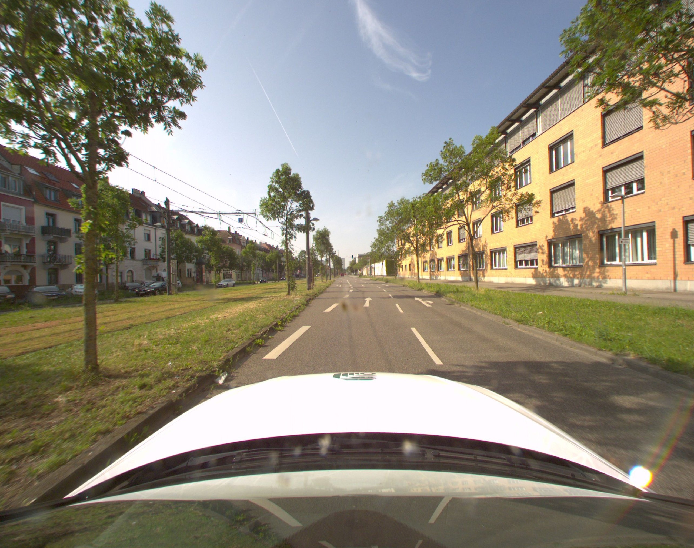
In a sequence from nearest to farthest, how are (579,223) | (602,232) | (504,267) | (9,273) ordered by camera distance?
(602,232), (579,223), (504,267), (9,273)

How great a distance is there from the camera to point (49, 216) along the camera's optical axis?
3285cm

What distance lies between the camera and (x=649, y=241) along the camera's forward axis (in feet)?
43.0

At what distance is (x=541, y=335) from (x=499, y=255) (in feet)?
72.4

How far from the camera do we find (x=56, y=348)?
234 inches

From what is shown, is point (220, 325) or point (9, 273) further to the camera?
point (9, 273)

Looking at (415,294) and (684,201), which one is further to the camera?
(415,294)

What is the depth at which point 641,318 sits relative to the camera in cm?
682

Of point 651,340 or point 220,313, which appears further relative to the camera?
point 220,313

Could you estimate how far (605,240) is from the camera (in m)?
15.1

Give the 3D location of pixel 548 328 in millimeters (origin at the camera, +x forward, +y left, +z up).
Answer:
(6364, -4949, -1310)

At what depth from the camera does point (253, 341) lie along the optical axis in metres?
5.70

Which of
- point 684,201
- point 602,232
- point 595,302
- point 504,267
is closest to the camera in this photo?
point 595,302

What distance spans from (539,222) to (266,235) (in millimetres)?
23107

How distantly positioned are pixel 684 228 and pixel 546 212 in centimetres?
798

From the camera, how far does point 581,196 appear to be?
1611 cm

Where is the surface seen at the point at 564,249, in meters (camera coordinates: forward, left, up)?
(18.18, -15.26, 1.70)

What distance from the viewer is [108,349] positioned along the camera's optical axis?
5.41 m

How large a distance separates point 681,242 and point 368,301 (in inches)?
565

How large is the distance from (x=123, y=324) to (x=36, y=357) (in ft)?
14.0

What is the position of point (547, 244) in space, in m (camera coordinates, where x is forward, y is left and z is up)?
(18.96, -14.68, 2.15)

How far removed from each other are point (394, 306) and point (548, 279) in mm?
14162

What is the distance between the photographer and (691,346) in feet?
14.8
